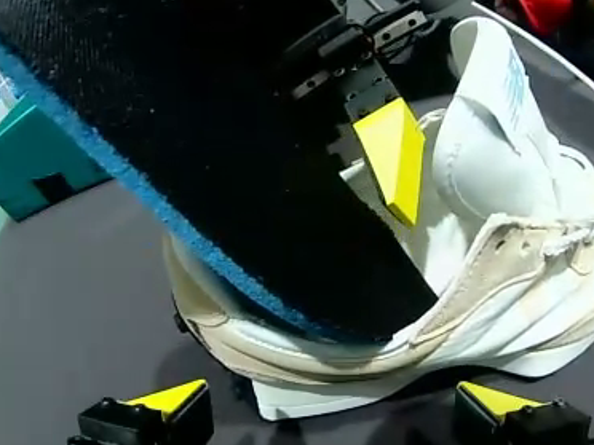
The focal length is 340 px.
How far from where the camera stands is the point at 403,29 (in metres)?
0.141

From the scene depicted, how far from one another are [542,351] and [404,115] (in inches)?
5.30

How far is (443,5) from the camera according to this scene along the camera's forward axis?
25.9cm

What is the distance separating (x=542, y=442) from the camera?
0.048 metres

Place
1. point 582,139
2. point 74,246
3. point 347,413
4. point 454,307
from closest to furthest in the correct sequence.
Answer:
point 454,307
point 347,413
point 582,139
point 74,246

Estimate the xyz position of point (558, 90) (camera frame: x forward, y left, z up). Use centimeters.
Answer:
(32.0, -32.8, 19.0)

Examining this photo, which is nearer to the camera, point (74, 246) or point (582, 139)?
point (582, 139)

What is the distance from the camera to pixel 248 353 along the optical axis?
0.113m

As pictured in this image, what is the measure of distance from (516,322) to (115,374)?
0.258 metres

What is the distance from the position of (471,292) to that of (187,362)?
7.16 inches

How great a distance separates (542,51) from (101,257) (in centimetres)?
68.7

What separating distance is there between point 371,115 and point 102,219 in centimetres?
32.8

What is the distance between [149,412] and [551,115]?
1.383ft

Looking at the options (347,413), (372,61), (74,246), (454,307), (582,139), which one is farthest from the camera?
(74,246)

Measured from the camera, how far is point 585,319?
0.116 metres

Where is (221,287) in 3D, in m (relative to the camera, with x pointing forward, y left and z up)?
(0.113, 0.026, -0.022)

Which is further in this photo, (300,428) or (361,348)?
(300,428)

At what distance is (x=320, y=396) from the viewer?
0.150 metres

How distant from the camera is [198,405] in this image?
96mm

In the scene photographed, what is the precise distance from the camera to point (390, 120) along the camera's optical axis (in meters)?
0.111

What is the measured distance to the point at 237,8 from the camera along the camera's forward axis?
0.136 m

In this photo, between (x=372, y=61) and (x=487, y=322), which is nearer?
(x=487, y=322)

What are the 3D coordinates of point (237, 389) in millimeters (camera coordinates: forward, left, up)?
(184, 39, -99)
